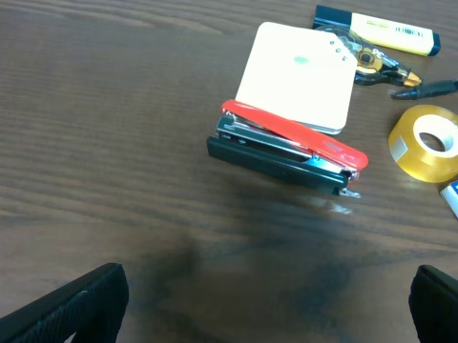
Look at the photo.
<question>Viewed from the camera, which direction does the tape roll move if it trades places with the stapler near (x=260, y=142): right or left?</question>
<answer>Left.</answer>
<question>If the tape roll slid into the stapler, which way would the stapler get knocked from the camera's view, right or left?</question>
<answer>Left.</answer>
